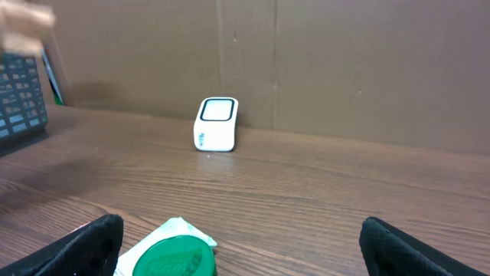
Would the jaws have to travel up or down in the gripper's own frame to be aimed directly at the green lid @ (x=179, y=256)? down
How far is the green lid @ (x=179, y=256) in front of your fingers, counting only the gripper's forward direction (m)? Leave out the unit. 0.076
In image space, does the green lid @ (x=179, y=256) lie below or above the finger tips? below
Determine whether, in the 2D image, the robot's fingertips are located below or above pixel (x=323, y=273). above
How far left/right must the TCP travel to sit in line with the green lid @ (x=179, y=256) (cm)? left by 5.4
